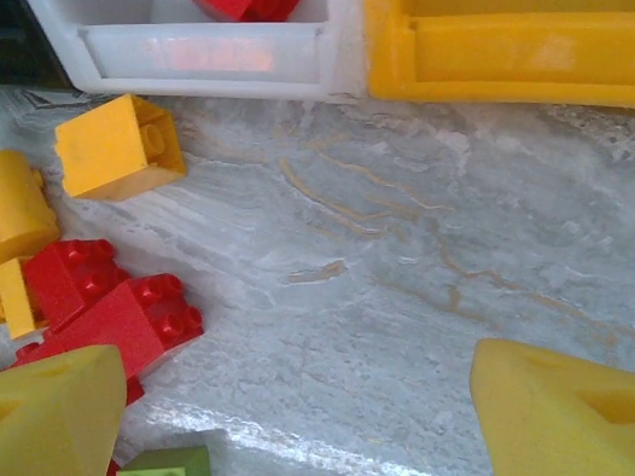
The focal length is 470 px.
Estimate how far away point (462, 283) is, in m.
0.175
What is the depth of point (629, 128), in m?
0.164
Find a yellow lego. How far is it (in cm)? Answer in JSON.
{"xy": [117, 150], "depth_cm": 18.6}
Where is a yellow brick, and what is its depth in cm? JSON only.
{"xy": [13, 219], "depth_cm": 20.3}
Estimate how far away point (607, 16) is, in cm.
12.7
